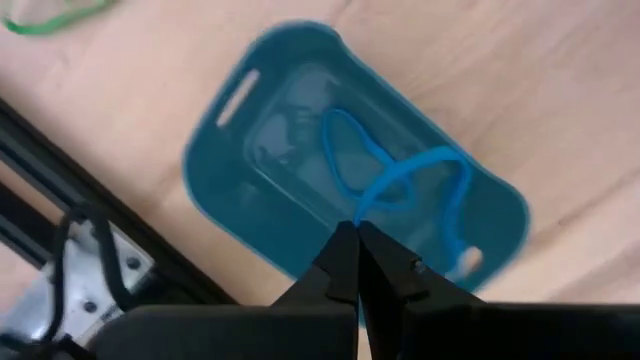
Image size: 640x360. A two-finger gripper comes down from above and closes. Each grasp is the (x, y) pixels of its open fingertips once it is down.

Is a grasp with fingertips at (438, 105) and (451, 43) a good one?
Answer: No

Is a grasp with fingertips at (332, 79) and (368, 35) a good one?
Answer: Yes

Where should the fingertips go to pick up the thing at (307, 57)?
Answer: [[204, 63], [280, 119]]

